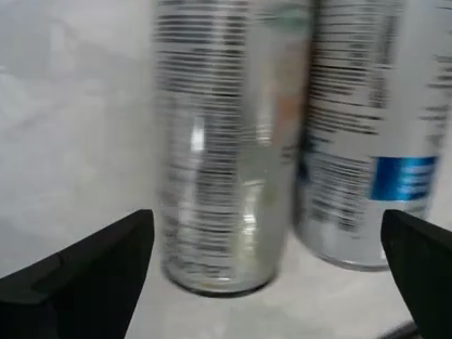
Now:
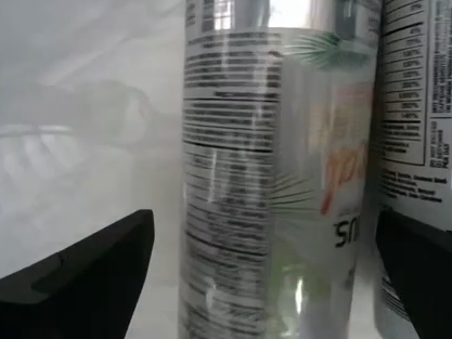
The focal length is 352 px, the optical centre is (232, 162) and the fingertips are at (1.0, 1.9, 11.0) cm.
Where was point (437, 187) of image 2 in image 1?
[372, 123]
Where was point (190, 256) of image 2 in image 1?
[168, 179]
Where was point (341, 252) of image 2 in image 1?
[285, 168]
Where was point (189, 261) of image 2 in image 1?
[166, 183]
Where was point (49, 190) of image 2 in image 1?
out of view
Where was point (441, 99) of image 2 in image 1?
[385, 52]
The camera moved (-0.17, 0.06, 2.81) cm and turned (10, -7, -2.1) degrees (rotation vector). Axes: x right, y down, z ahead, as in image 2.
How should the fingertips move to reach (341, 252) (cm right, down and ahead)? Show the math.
In image 1: (285, 168)
Lens distortion: small
Corrected for the turn = (285, 168) rotated by (-10, 7, 2.1) degrees = (330, 234)
Shift in y = 234 - 252 = -18 px
Pixels from centre = 234 - 162 = 72 px
Depth = (focal length × move down - pixels from centre × move ahead) / shift = (352 × 0.06 - 72 × 2.81) / (-18) = (21.12 - 202.32) / (-18) = -181.2 / (-18) = 10.1 cm
Right of the camera = (x - centre x) × depth / focal length = (341 - 232) × 10.1 / 352 = 3.1 cm
Down from the camera = (y - centre y) × depth / focal length = (252 - 162) × 10.1 / 352 = 2.6 cm
Offset = (right, down, depth) - fingertips = (3.1, 2.6, 10.1) - (1.0, 1.9, 11.0) = (2.1, 0.7, -0.9) cm
Between the fingers? maybe
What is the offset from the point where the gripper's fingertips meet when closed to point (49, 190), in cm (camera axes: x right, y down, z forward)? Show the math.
In image 1: out of view, so can't triangulate
Depth ≈ 14.8 cm
Right of the camera = (x - centre x) × depth / focal length = (49 - 232) × 14.8 / 352 = -7.7 cm
Down from the camera = (y - centre y) × depth / focal length = (190 - 162) × 14.8 / 352 = 1.2 cm
Offset = (right, down, depth) - fingertips = (-7.7, 1.2, 14.8) - (1.0, 1.9, 11.0) = (-8.7, -0.7, 3.8) cm
Between the fingers? no
